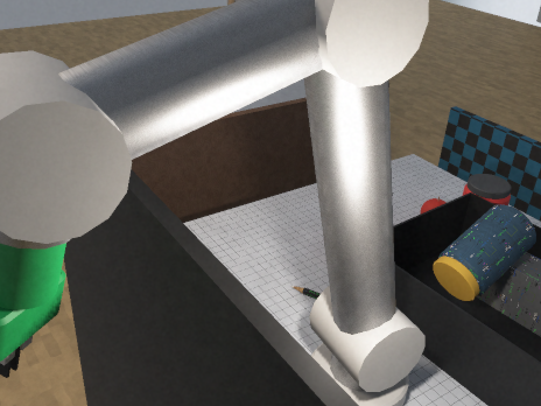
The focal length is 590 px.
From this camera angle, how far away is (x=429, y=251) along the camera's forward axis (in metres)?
1.13

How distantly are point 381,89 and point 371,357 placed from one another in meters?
0.35

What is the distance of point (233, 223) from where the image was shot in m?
1.22

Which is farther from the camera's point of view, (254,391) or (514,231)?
(514,231)

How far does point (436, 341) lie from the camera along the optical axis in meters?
0.89

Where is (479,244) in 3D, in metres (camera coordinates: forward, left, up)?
(0.918, -0.323, -0.064)

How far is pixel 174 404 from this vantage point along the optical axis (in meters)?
0.73

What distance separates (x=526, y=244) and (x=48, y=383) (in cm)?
131.9

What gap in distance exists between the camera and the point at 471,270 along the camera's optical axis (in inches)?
35.48

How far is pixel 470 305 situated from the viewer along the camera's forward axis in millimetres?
1031

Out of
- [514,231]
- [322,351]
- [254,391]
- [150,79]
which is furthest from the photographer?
[514,231]

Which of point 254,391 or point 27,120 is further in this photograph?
point 254,391

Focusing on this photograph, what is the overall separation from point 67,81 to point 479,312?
826 mm

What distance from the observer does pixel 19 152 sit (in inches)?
14.98

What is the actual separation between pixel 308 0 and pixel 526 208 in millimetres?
1150

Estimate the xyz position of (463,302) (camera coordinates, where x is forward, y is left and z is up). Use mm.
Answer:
(1036, -336, -173)

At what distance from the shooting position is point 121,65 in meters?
0.43
